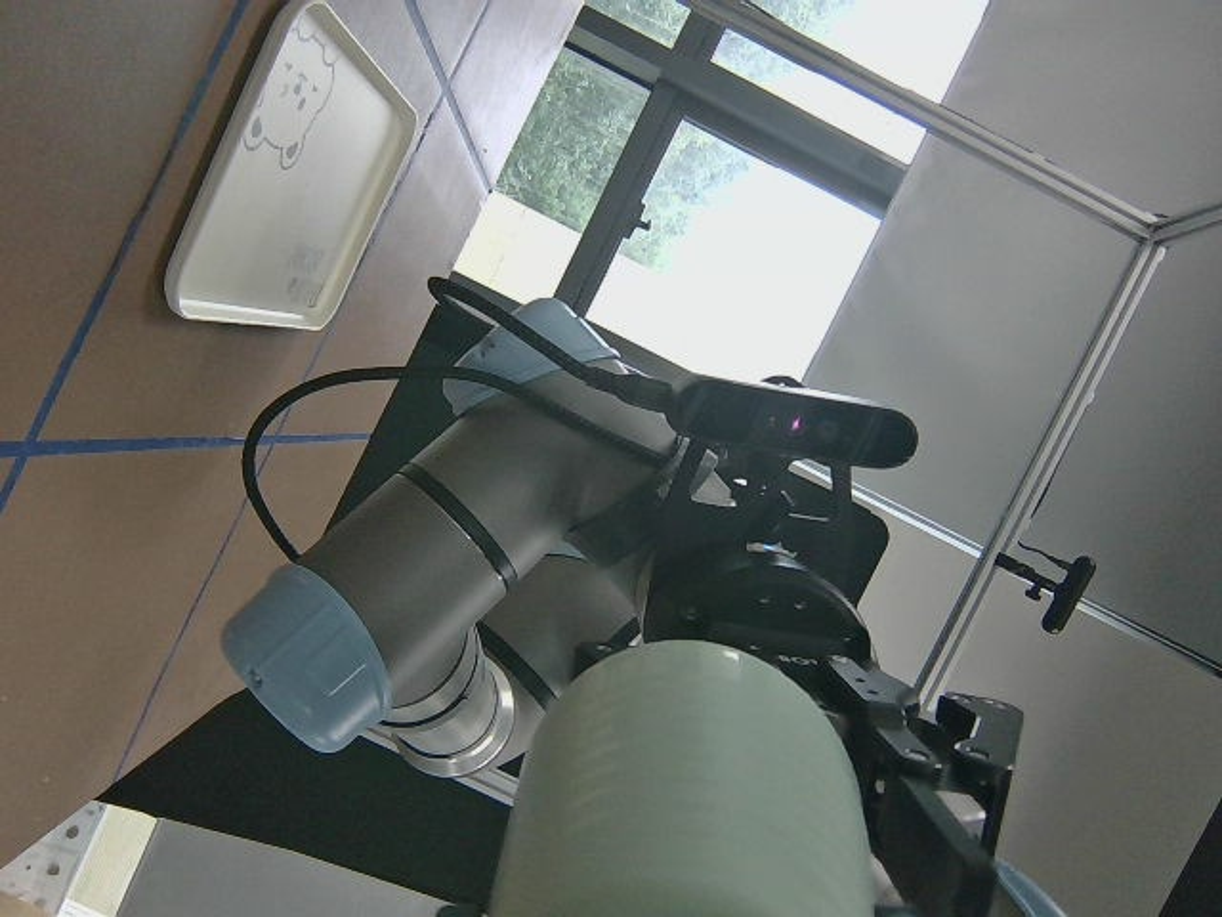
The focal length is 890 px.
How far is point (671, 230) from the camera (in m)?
2.67
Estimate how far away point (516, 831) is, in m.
0.14
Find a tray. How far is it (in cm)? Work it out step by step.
Location: (302, 172)
Endpoints: (237, 321), (360, 44)
Span in pixels = sqrt((360 - 237)^2 + (321 - 44)^2) = 303 px
Physical span ≈ 22.3 cm
Depth = focal length * physical span / span in pixels = 890 * 22.3 / 303 = 65.5 cm
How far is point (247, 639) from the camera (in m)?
0.39
